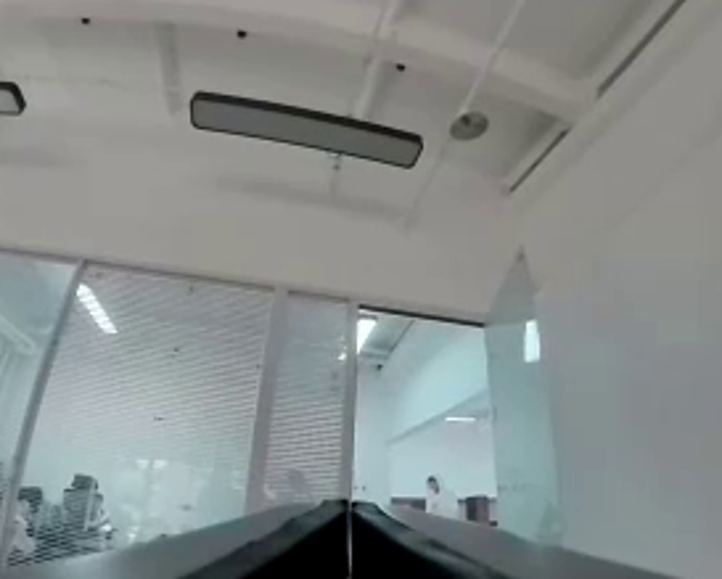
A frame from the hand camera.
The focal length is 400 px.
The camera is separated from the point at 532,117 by nine feet.
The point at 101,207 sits seven feet from the camera.
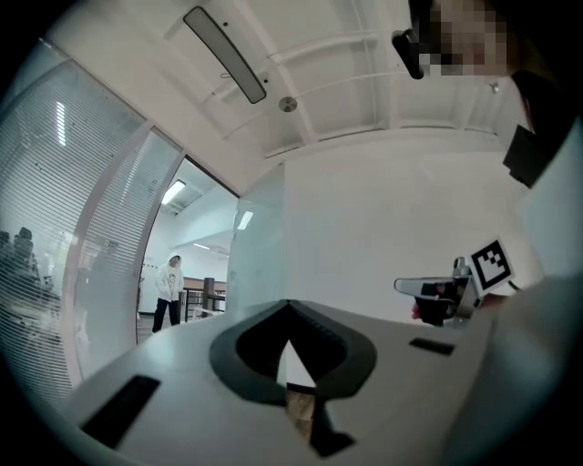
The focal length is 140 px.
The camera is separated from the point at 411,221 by four feet.
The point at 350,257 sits four feet from the camera.
